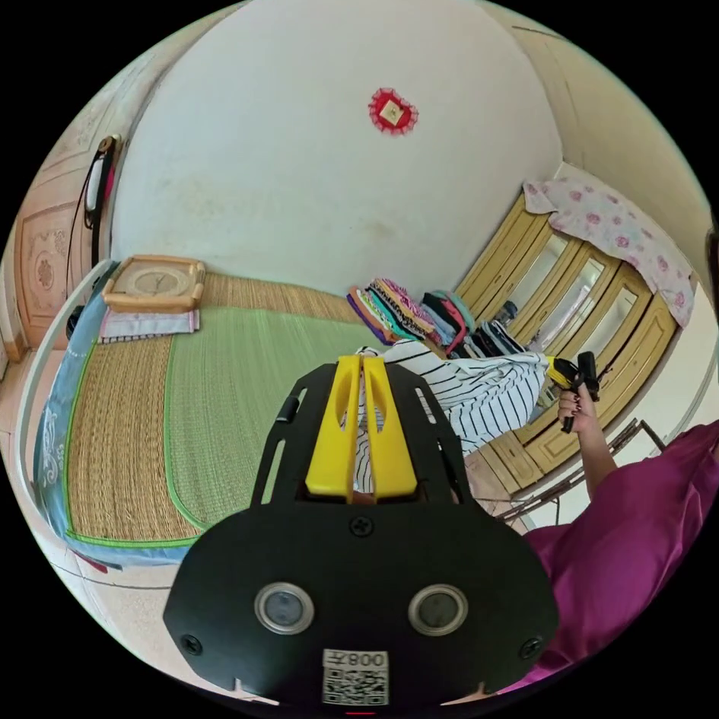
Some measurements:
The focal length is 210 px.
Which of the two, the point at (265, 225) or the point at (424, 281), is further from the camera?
The point at (424, 281).
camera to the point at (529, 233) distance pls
Roughly 1.97 m.
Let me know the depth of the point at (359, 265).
It's roughly 1.86 m from the lens.
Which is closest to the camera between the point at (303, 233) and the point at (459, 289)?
The point at (303, 233) is nearer the lens.
